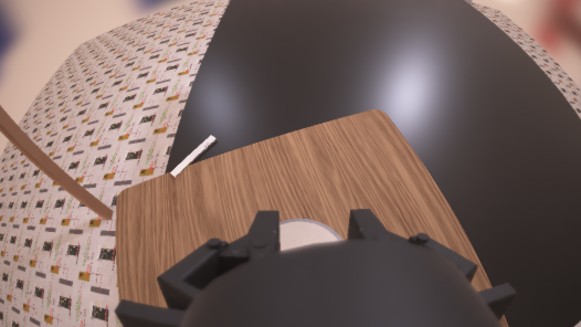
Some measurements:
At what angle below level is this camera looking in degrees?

55

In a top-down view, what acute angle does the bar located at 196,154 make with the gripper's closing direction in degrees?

51

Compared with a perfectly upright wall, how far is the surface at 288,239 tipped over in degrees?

90

